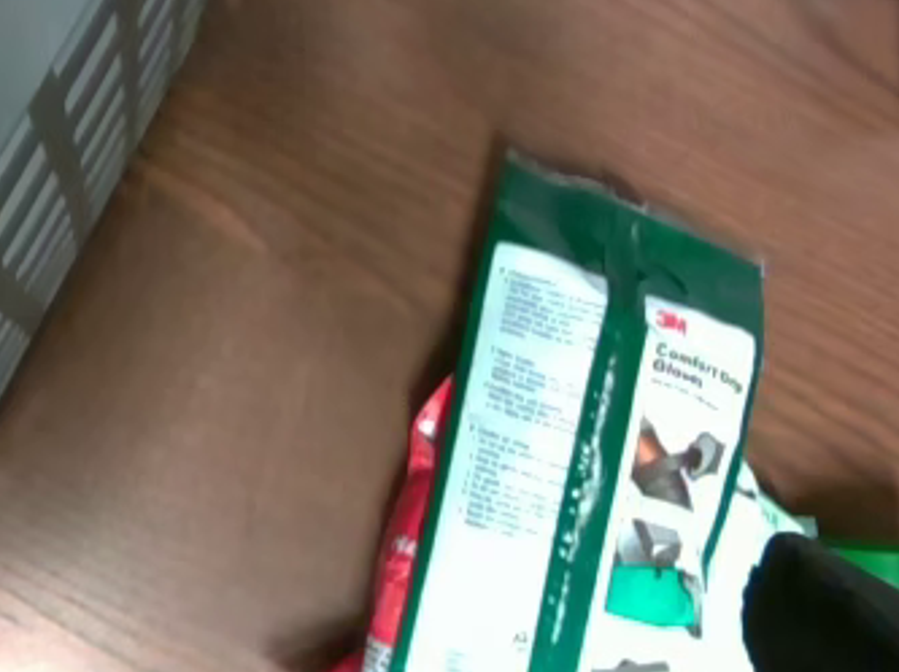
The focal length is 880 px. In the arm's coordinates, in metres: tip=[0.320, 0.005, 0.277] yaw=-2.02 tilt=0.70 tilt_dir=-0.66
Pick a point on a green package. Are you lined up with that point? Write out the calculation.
Green package: pixel (549, 659)
Going straight down, the gripper lands at: (224, 501)
Gap right in the image ≈ 0.123 m
Gap up in the image ≈ -0.056 m
Image right, in the arm's axes = (cos(yaw), sin(yaw)) = (cos(-2.02), sin(-2.02)) = (-0.434, -0.901)
Image up, in the arm's axes = (-sin(yaw), cos(yaw)) = (0.901, -0.434)
Move = gap right × image right + gap up × image up = 0.123 × (-0.434, -0.901) + (-0.056) × (0.901, -0.434) = (-0.104, -0.087) m
Target = tip + move = (0.320, 0.005) + (-0.104, -0.087) = (0.216, -0.082) m
Length of the move = √((-0.104)² + (-0.087)²) = 0.136 m
Lined up (within 0.02 m)? 0.136 ≥ 0.02, so no
